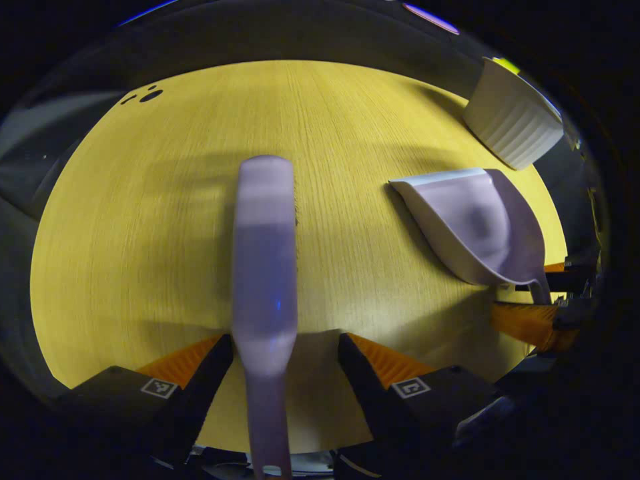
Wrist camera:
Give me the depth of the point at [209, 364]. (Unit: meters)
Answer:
approx. 0.090 m
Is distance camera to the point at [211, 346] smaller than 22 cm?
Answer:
yes
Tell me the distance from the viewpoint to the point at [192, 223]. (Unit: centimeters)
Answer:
approx. 16.2 cm
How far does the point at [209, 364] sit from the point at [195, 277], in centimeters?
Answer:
approx. 8.5 cm
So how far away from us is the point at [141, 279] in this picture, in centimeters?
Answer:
approx. 13.8 cm
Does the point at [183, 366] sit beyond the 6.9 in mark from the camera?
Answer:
no
